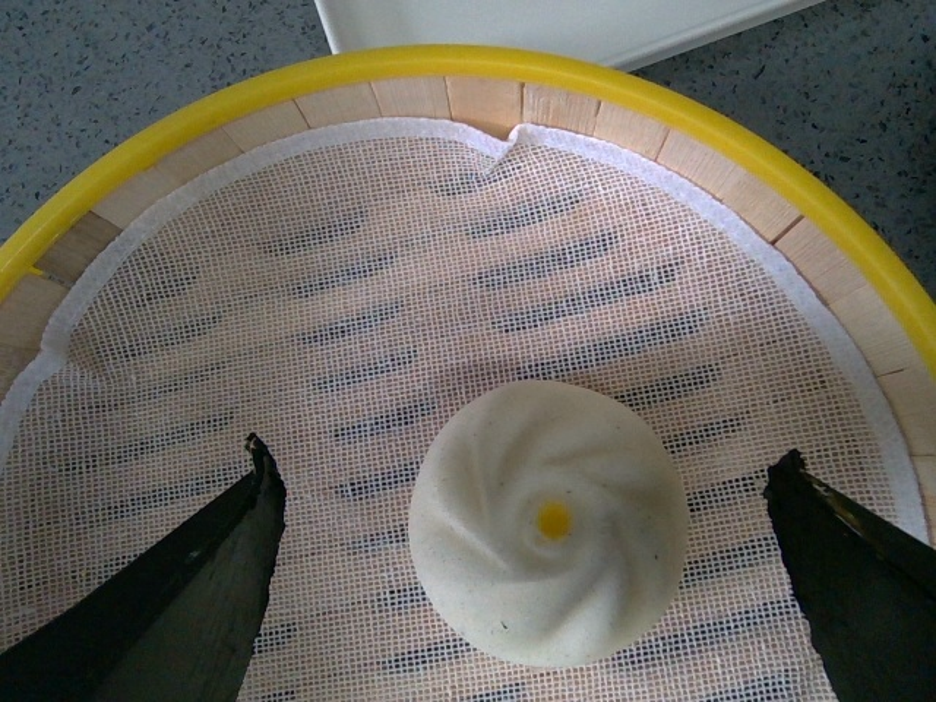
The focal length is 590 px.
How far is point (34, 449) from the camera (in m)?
0.135
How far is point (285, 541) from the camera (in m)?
0.140
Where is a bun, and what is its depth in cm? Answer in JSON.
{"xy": [544, 546], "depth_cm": 10.3}
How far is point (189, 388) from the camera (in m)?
0.148
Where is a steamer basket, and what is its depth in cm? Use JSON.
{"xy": [440, 66], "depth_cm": 12.5}
